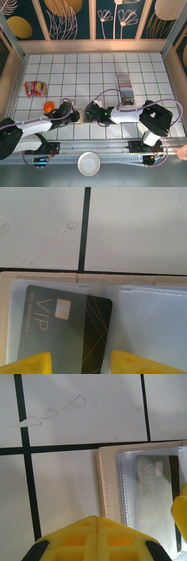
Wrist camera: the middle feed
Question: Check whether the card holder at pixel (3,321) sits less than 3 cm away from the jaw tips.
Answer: no

